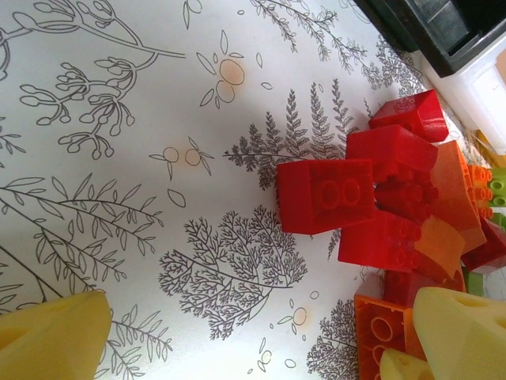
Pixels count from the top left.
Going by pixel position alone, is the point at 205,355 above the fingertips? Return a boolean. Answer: False
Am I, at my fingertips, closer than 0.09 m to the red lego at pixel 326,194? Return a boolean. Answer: True
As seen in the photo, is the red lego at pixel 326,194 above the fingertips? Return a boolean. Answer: True
